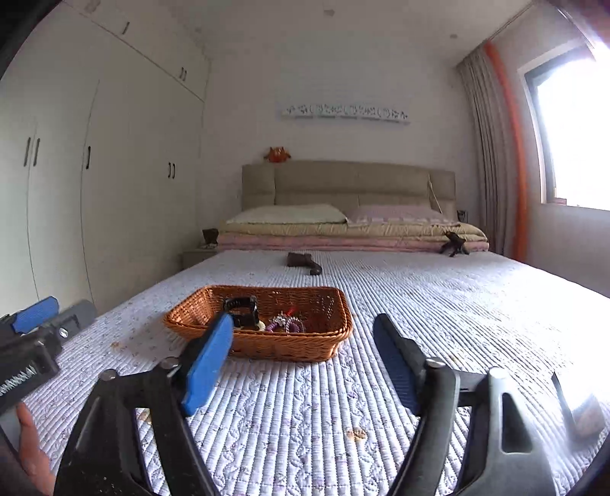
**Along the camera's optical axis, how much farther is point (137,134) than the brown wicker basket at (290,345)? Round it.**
3 ft

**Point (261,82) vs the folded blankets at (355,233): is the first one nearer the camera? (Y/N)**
N

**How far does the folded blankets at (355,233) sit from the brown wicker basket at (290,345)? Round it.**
3 ft

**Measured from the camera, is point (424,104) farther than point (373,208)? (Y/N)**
Y

